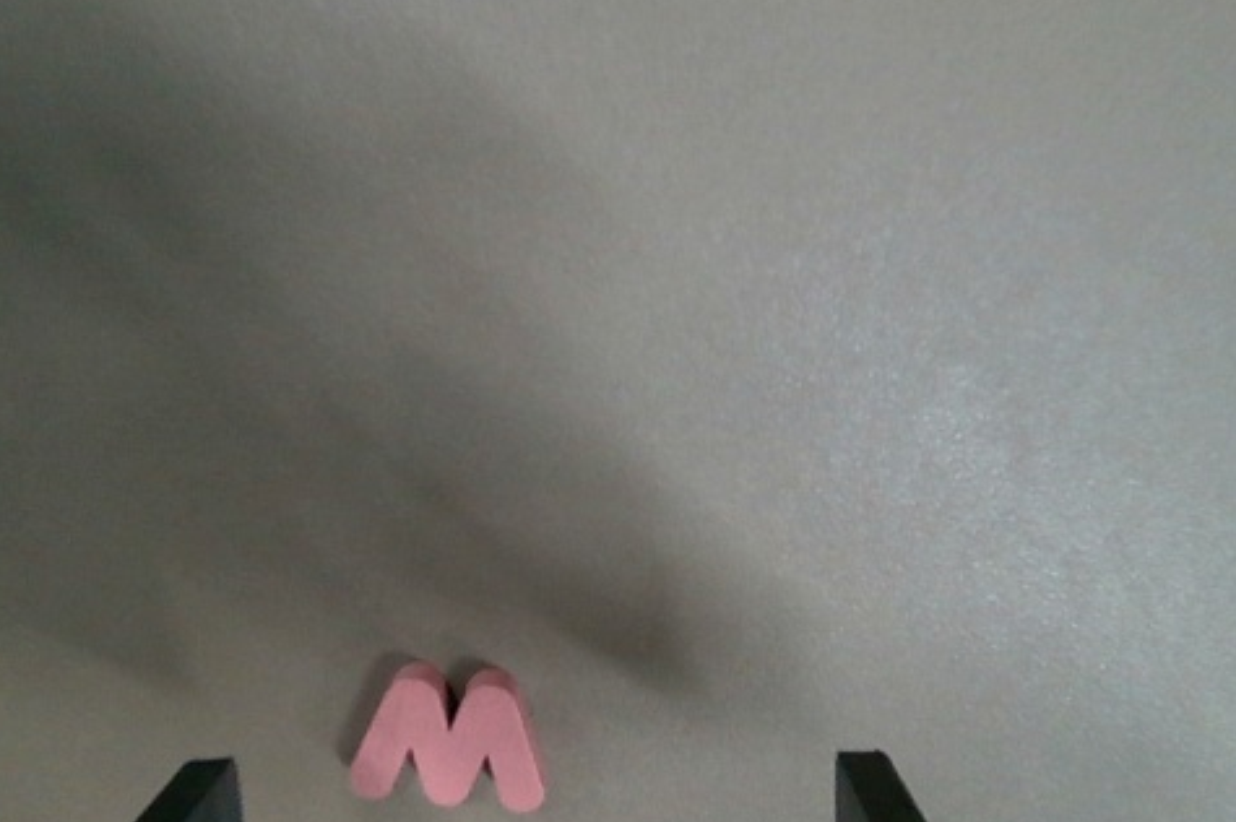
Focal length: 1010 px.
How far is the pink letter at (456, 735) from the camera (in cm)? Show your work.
Actual size ≈ 3.1 cm
Edges: (368, 729), (534, 742)
Size in the image = √((534 - 368)² + (742 - 729)²) = 167 px
Depth = focal length · actual size / size in the image = 1010 · 3.1 / 167 = 18.7 cm
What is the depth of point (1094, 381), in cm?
18.5
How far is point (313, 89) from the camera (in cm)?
17.8
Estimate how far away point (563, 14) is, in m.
0.177
